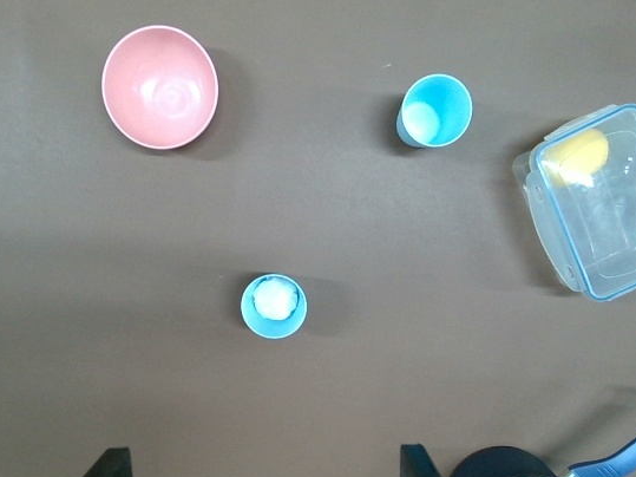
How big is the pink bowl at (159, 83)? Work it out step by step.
Physical size ≈ 13.3 cm
Edges: (117, 44), (203, 130)
Size in pixels = √((203 - 117)² + (130 - 44)²) = 122 px
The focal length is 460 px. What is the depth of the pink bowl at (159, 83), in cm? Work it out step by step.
Distance = focal length × physical size / size in pixels = 460 × 13.3 / 122 = 50.1 cm
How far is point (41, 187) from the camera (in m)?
0.585
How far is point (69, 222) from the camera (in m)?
0.593
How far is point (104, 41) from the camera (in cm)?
55.3
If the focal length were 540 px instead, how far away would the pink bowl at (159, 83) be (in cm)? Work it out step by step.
Distance = focal length × physical size / size in pixels = 540 × 13.3 / 122 = 58.9 cm
